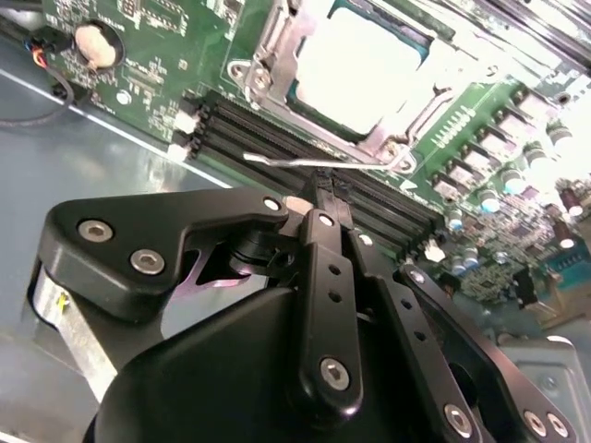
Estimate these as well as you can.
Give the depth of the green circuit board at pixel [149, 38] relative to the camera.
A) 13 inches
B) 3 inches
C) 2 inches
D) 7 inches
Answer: D
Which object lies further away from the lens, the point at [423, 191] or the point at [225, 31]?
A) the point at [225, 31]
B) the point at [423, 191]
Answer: B
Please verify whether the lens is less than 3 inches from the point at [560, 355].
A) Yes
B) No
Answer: B
